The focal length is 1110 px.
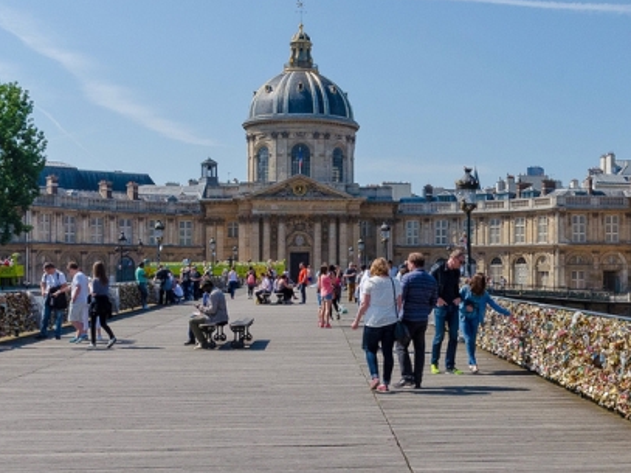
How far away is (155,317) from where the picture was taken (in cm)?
3603

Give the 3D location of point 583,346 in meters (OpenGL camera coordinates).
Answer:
(3.40, -1.40, -13.97)

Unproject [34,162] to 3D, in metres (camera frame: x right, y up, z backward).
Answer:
(-13.93, 3.71, -56.73)

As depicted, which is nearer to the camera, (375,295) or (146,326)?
(375,295)

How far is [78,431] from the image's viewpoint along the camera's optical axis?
11.7 meters

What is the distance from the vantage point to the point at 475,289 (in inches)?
679

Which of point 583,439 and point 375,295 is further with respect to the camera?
point 375,295

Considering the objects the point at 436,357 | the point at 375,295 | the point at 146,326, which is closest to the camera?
the point at 375,295

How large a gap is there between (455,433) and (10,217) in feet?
155

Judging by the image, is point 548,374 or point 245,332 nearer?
point 548,374

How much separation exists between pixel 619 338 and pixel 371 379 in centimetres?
403

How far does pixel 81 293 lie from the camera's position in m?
23.9

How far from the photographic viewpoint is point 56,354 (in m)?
21.6

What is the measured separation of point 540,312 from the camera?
54.4 feet

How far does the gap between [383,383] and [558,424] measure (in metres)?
3.30

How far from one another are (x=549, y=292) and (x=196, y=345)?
5519 centimetres

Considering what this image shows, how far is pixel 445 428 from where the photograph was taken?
38.1ft

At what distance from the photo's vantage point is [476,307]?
17199 millimetres

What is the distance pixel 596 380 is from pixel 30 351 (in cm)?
1286

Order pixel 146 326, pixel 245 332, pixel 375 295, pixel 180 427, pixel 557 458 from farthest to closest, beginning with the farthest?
pixel 146 326 > pixel 245 332 > pixel 375 295 > pixel 180 427 > pixel 557 458

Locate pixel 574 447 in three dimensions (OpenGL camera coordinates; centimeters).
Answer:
(246, -201, -1049)

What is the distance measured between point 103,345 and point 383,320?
10947 mm

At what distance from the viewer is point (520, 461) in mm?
9784
